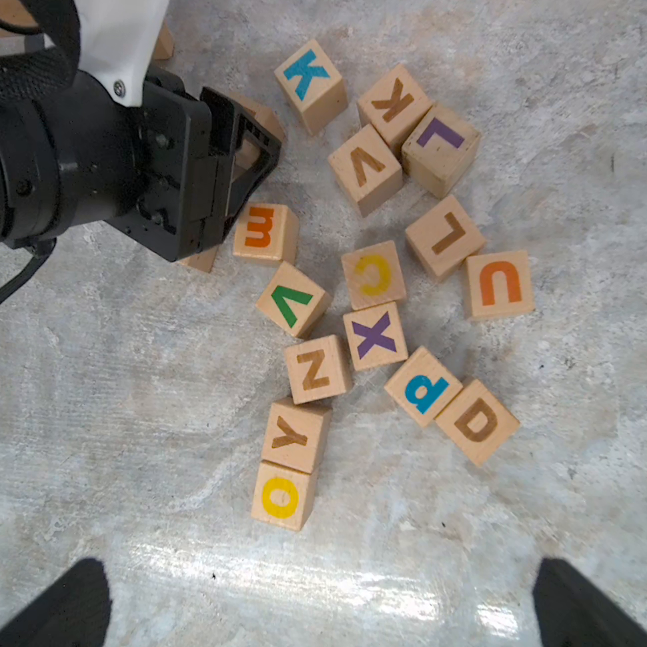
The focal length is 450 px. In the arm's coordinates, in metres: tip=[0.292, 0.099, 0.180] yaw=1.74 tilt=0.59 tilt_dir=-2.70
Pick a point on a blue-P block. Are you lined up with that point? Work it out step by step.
Blue-P block: pixel (425, 388)
Where the gripper would land: (386, 451)
Offset right in the picture: about 0.022 m
Offset up in the picture: about 0.036 m
Picture right, in the arm's axes = (cos(yaw), sin(yaw)) = (cos(1.74), sin(1.74)) = (-0.168, 0.986)
Picture up, in the arm's axes = (-sin(yaw), cos(yaw)) = (-0.986, -0.168)
Move = offset right * picture right + offset up * picture up = 0.022 * (-0.168, 0.986) + 0.036 * (-0.986, -0.168) = (-0.039, 0.016) m
New position = tip + move = (0.292, 0.099) + (-0.039, 0.016) = (0.253, 0.115) m
Length of the move = sqrt((-0.039)^2 + 0.016^2) = 0.042 m
Lined up (within 0.02 m)? 0.042 >= 0.02, so no
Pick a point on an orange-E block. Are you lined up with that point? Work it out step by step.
Orange-E block: pixel (265, 235)
Where the gripper would land: (386, 451)
Offset right in the picture: about -0.065 m
Offset up in the picture: about 0.114 m
Picture right, in the arm's axes = (cos(yaw), sin(yaw)) = (cos(1.74), sin(1.74)) = (-0.168, 0.986)
Picture up, in the arm's axes = (-sin(yaw), cos(yaw)) = (-0.986, -0.168)
Move = offset right * picture right + offset up * picture up = -0.065 * (-0.168, 0.986) + 0.114 * (-0.986, -0.168) = (-0.101, -0.083) m
New position = tip + move = (0.292, 0.099) + (-0.101, -0.083) = (0.191, 0.016) m
Length of the move = sqrt((-0.101)^2 + (-0.083)^2) = 0.131 m
Lined up (within 0.02 m)? 0.131 >= 0.02, so no
